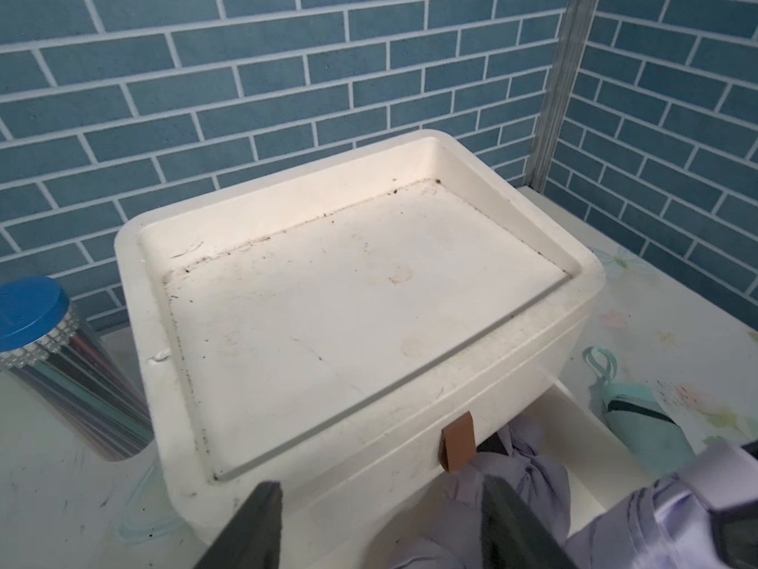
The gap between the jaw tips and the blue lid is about 14.0 inches.
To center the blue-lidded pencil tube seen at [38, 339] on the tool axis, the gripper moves 10.8 inches to the left and 3.6 inches down.
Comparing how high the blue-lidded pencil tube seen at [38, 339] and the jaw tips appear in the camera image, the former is higher.
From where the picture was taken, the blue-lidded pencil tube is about 11.8 inches away.
